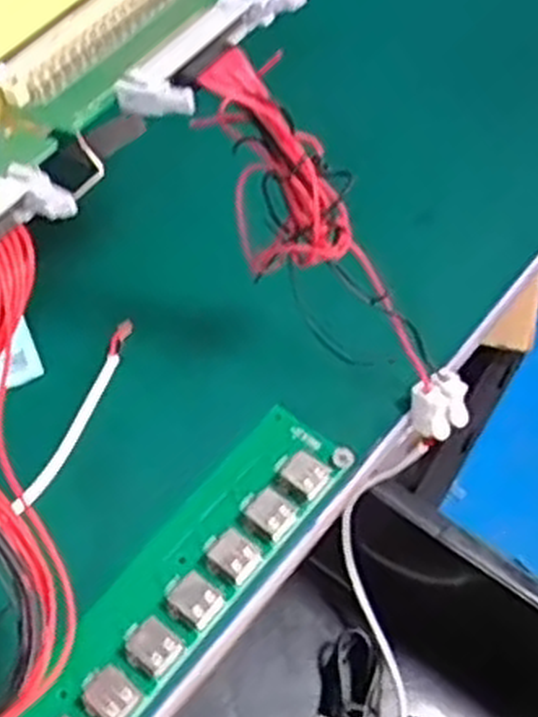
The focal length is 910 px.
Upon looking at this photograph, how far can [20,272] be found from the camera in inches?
9.07

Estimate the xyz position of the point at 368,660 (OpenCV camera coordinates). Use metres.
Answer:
(0.050, 0.156, 0.473)

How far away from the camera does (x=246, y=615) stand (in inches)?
12.04

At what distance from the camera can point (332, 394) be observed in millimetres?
345

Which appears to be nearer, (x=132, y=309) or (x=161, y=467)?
(x=161, y=467)

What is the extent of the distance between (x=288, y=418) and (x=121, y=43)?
0.483 ft

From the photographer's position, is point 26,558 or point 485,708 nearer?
point 26,558

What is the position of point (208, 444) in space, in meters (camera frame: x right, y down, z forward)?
(-0.023, 0.033, 0.340)

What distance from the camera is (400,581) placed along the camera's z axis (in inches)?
19.44

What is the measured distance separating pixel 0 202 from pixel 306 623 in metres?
0.328

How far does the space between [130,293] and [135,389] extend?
50mm

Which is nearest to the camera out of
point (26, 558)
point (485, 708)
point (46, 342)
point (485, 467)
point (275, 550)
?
point (26, 558)

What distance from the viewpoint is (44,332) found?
36.3 cm

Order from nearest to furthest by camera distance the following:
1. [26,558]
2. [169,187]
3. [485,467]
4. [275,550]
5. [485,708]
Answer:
1. [26,558]
2. [275,550]
3. [169,187]
4. [485,708]
5. [485,467]

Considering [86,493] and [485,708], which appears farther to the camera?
[485,708]

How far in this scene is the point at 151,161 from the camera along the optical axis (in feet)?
1.404

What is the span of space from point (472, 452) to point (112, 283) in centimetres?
96.0

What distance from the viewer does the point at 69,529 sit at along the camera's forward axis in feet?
1.034

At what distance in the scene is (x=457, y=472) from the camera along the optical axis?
1276 mm

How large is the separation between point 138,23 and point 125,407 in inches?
5.47

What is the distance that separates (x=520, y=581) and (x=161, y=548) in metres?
0.187

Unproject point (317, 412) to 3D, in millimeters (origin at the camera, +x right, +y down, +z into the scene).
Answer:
(18, 20, 346)

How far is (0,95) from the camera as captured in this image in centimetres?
28.2
